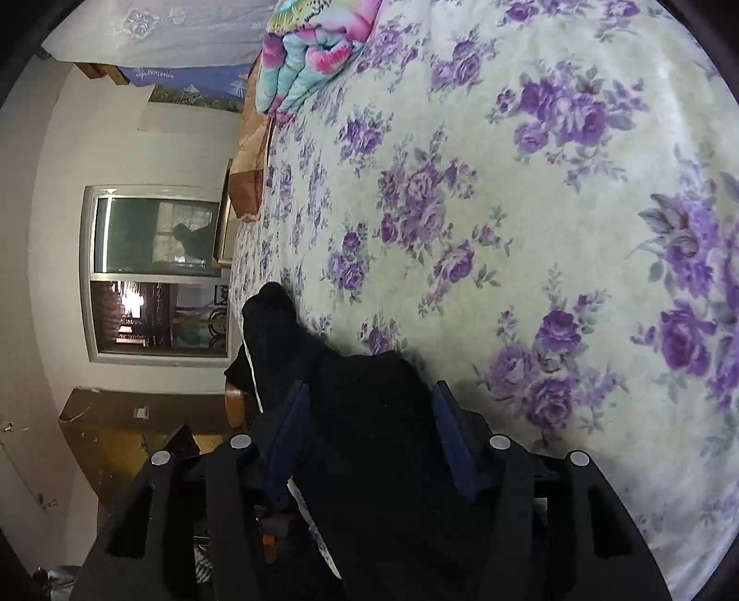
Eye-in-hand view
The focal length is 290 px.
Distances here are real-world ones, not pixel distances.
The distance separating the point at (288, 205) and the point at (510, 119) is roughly 34.1 cm.
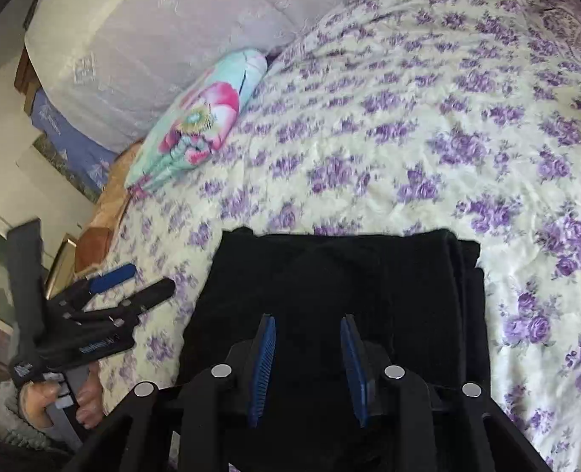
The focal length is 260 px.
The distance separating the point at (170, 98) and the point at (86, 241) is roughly 61.2 cm.
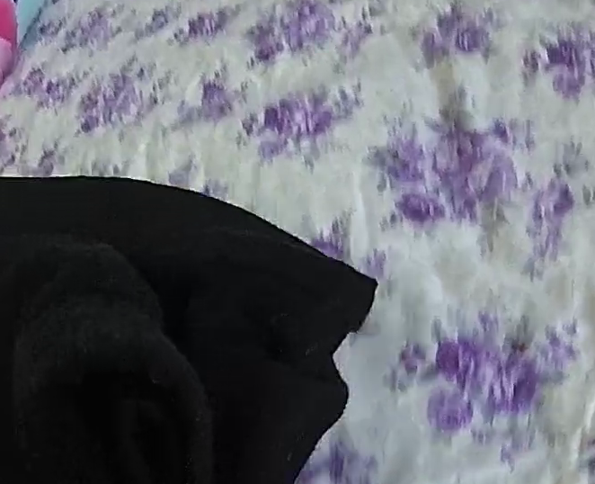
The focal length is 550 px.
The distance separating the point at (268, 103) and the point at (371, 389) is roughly 18.1 cm.
